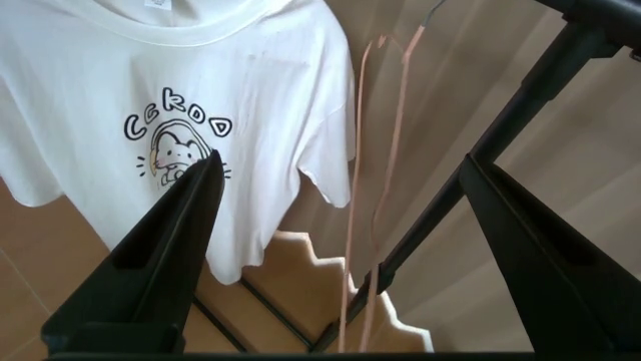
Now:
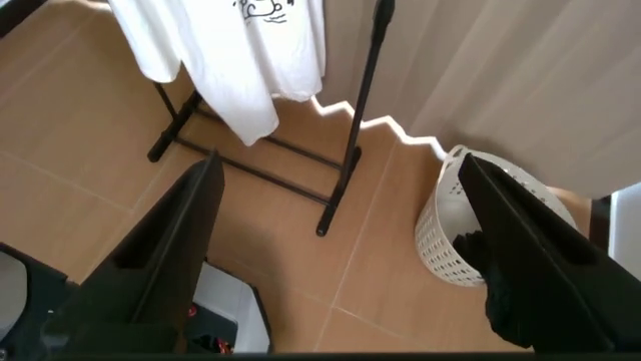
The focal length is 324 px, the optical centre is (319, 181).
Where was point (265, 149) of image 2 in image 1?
[241, 290]
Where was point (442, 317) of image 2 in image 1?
out of view
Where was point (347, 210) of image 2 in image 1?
out of view
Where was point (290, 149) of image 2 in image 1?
[267, 299]
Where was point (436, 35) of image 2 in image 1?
[449, 246]
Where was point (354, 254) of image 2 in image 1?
out of view
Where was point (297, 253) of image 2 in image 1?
out of view
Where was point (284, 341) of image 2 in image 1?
out of view
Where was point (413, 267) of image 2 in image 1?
out of view
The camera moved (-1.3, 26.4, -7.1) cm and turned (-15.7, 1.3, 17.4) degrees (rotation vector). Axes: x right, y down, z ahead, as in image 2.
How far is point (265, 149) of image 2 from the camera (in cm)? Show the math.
Match in image 1: (241, 290)
Lens distortion: small
Corrected for the turn = (241, 290) rotated by (15.7, -1.3, -17.4) degrees = (259, 217)
Disparity in y = 217 − 149 = 68 px
Pixels from centre = 217 − 181 = 36 px
Depth = (focal length × move down − pixels from centre × move ahead) ÷ disparity = (324 × 26.4 − 36 × (-7.1)) ÷ 68 = (8553.6 − (-255.6)) ÷ 68 = 8809.2 ÷ 68 = 129.5 cm
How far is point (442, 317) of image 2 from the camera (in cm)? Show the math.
Match in image 1: out of view, so can't triangulate
Estimated depth ≈ 107.3 cm
